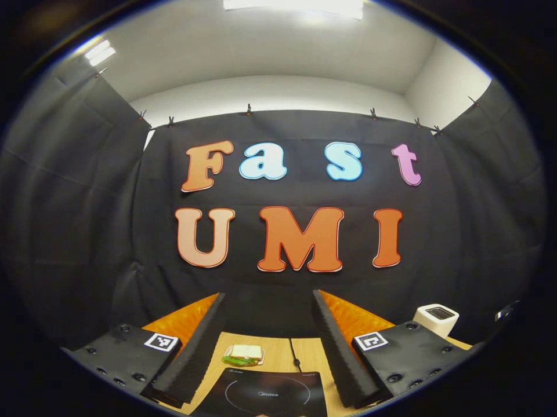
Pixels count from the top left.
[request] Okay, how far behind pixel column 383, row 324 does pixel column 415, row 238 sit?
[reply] Pixel column 415, row 238 sits 60.7 centimetres further back.
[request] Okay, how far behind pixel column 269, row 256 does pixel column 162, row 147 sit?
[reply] Pixel column 162, row 147 sits 15.9 centimetres further back.
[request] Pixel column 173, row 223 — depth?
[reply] It's 79.7 centimetres away.
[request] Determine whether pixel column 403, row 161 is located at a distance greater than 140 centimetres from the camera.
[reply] Nope.
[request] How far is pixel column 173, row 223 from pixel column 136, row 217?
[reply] Somewhere around 22.4 centimetres.
